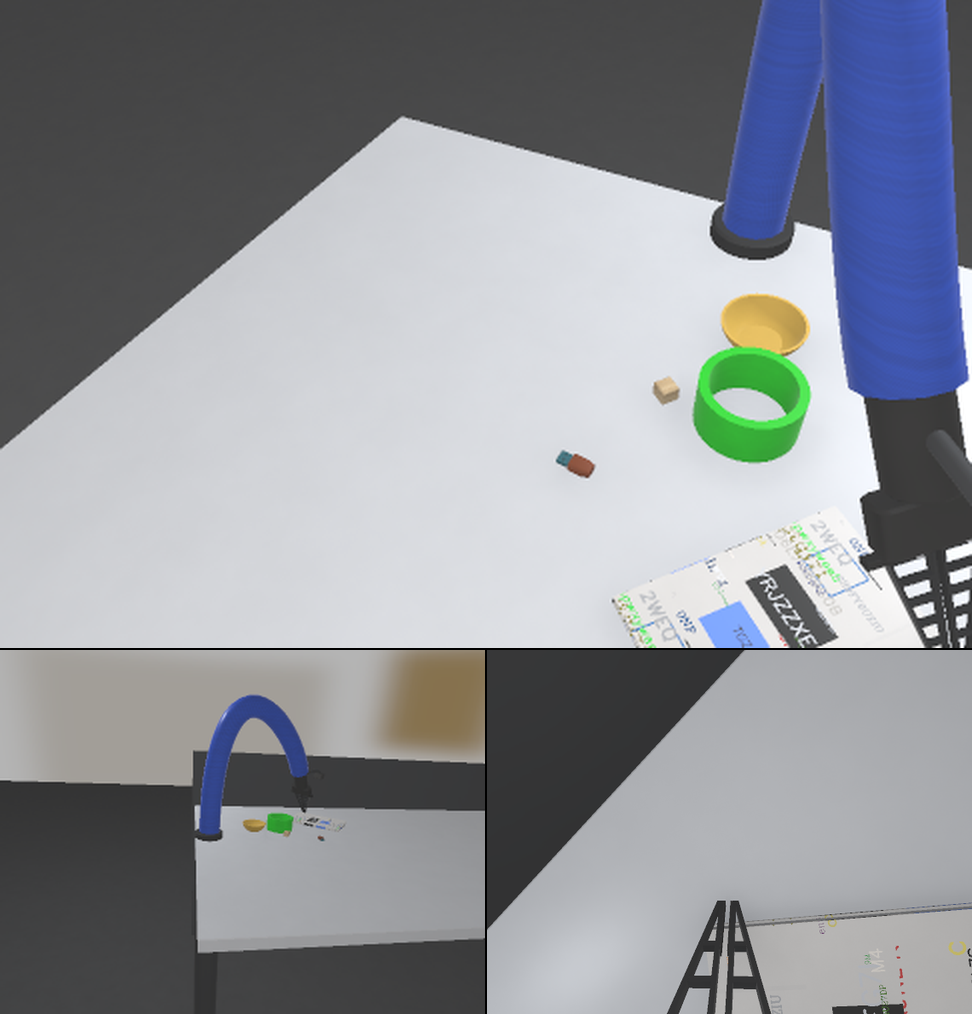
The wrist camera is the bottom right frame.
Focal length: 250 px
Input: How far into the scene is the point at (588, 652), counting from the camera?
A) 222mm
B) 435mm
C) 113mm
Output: A)
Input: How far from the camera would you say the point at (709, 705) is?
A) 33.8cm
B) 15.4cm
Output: B)
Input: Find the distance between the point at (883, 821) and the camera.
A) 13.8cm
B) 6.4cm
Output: A)
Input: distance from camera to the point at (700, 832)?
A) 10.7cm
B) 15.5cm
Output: B)
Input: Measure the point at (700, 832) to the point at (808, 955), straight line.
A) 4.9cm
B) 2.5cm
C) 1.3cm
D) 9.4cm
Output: D)
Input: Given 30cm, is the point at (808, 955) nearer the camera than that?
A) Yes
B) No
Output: A)
